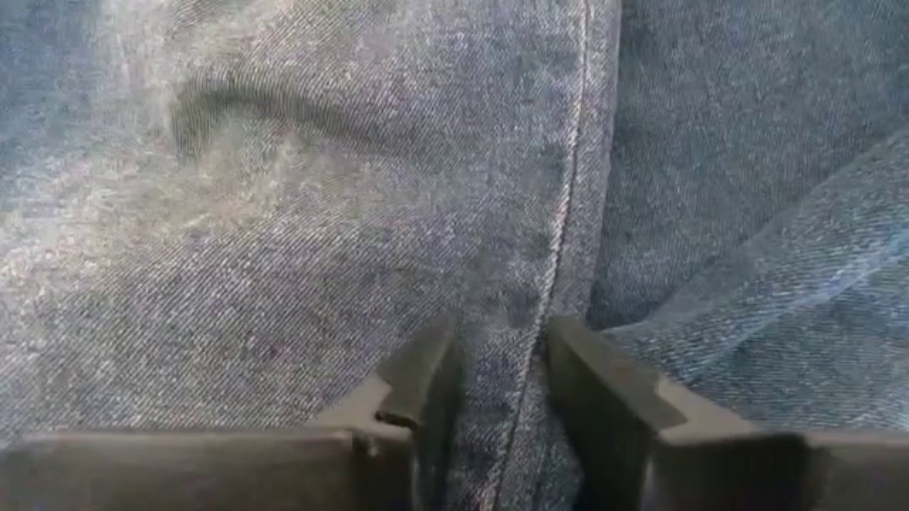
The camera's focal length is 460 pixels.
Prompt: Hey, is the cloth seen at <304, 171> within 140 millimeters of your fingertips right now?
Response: yep

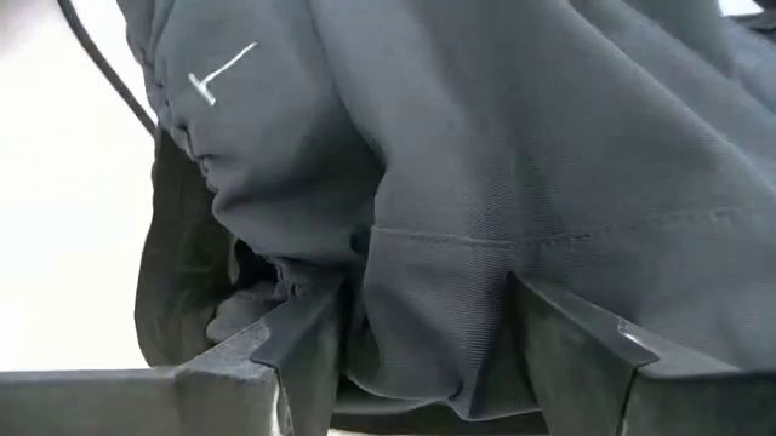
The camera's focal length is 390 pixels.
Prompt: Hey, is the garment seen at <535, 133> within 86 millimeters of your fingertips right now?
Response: yep

